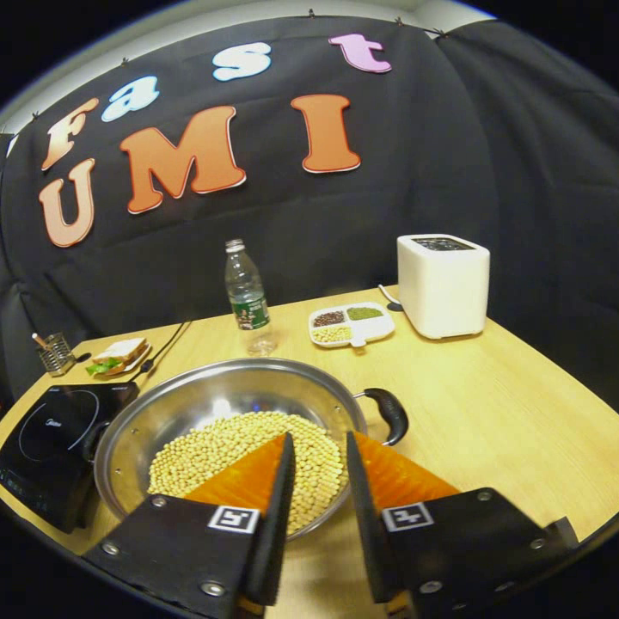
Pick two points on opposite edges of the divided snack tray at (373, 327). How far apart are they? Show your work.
True span: about 16.7 cm
Edges: (308, 326), (393, 323)
Span in pixels = sqrt((393 - 308)^2 + (326 - 323)^2) = 85 px
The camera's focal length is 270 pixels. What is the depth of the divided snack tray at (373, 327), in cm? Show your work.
Distance = focal length * true span / span in pixels = 270 * 16.7 / 85 = 53.0 cm
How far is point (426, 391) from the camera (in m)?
0.327
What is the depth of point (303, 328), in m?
0.576
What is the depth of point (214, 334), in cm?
61.9
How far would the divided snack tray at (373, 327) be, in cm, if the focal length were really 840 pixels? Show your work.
Distance = focal length * true span / span in pixels = 840 * 16.7 / 85 = 165.0 cm
